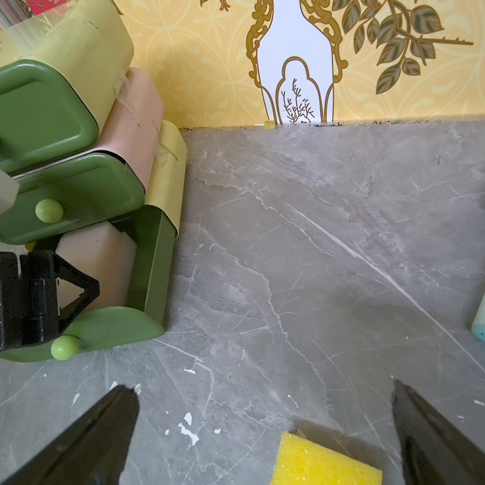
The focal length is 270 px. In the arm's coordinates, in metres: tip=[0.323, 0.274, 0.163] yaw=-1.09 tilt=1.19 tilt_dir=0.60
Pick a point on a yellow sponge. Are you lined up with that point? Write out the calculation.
Yellow sponge: at (308, 463)
Where the gripper would land if lowered straight down: (309, 449)
Offset right in the image ≈ -0.001 m
Offset up in the image ≈ -0.007 m
Image right, in the arm's axes = (cos(yaw), sin(yaw)) = (cos(-1.09), sin(-1.09)) = (0.462, -0.887)
Image up, in the arm's axes = (-sin(yaw), cos(yaw)) = (0.887, 0.462)
Move = offset right · image right + offset up · image up = -0.001 · (0.462, -0.887) + (-0.007) · (0.887, 0.462) = (-0.007, -0.002) m
New position = tip + move = (0.323, 0.274) + (-0.007, -0.002) = (0.316, 0.272) m
Distance to move = √((-0.007)² + (-0.002)²) = 0.007 m
Lined up (within 0.02 m)? 0.007 < 0.02, so yes
